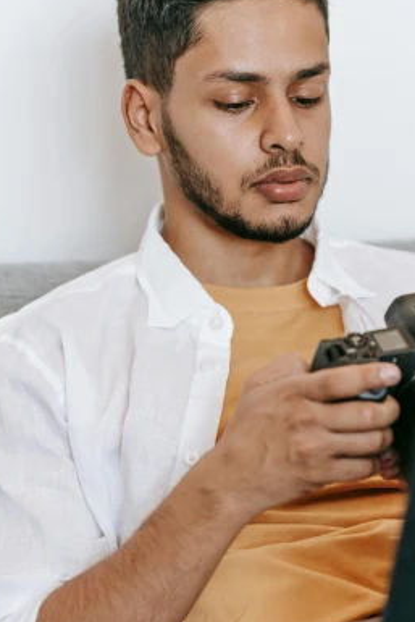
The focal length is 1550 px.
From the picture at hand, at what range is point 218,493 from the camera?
122cm

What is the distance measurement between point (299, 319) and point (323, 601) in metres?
0.32

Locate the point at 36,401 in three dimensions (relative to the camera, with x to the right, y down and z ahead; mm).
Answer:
(-156, 83, 1418)

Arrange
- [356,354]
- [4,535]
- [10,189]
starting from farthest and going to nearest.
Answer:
[10,189], [4,535], [356,354]

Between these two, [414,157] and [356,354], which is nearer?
[356,354]

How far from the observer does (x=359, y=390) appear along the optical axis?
1.10 meters

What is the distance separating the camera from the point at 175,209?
5.27 feet

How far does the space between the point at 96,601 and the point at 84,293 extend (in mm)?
363

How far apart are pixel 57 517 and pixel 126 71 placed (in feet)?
1.77

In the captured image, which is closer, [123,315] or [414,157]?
[123,315]

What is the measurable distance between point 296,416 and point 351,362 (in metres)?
0.07

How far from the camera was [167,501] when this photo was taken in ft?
4.15

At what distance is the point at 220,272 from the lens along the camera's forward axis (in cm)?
159

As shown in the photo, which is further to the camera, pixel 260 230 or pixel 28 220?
pixel 28 220

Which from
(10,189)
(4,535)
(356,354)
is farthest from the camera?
(10,189)

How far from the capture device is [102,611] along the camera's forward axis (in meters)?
1.26

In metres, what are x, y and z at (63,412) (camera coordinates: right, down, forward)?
(-0.13, 0.09, 1.42)

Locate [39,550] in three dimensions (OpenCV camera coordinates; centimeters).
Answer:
(-14, 21, 134)

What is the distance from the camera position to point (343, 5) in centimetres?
213

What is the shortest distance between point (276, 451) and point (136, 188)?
0.87 metres

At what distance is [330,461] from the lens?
1.15 m

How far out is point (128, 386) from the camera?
57.1 inches

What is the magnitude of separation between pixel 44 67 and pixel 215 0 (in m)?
0.43
